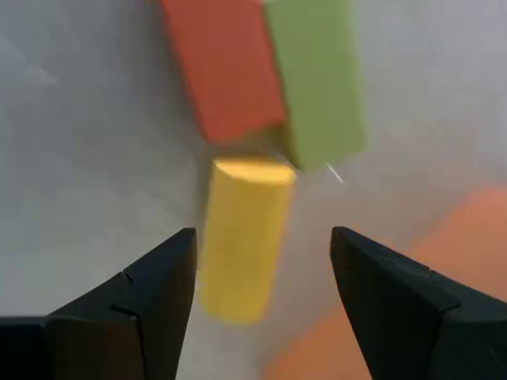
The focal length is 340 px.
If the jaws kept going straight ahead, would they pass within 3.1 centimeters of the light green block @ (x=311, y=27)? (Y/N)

N

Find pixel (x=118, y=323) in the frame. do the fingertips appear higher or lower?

higher

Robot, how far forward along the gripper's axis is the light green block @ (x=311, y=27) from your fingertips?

0.026 meters

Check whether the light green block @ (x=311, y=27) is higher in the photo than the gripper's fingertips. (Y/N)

Y

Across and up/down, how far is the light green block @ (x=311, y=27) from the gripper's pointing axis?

right by 0.012 meters, up by 0.065 meters

